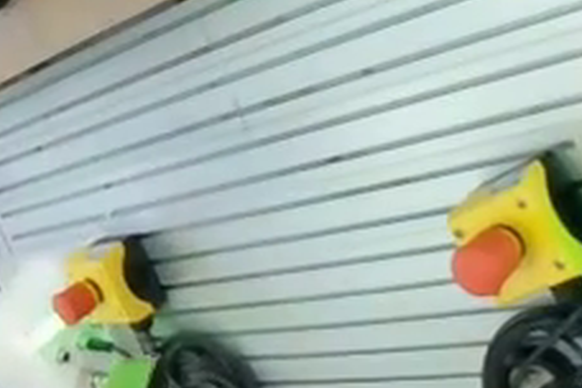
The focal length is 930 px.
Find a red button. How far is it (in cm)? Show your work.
Pixel: (483, 266)
Endpoints: (466, 286), (509, 230)
Apparent size = √((509 - 466)² + (286 - 230)²) = 71 px
Physical size ≈ 4.7 cm
Depth = focal length × physical size / apparent size = 930 × 4.7 / 71 = 61.6 cm
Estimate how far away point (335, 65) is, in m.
0.70
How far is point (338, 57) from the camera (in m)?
0.70
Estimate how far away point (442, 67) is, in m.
0.66
